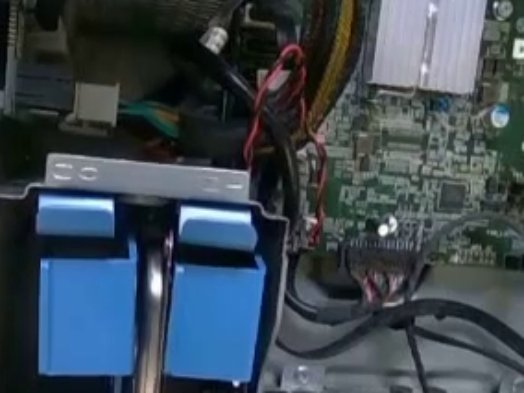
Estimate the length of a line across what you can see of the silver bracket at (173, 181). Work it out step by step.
Physical size ≈ 4.4 cm
Edge pixels: (46, 170), (250, 189)
Size in the image = √((250 - 46)² + (189 - 170)²) = 205 px
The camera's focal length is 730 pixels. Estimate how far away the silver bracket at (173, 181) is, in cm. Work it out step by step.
Distance from the camera = focal length × physical size / size in the image = 730 × 4.4 / 205 = 15.7 cm
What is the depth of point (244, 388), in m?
0.174
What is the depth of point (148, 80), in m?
0.290
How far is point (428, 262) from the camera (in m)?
0.316
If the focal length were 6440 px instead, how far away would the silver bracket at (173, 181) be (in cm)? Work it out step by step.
Distance from the camera = focal length × physical size / size in the image = 6440 × 4.4 / 205 = 138.2 cm
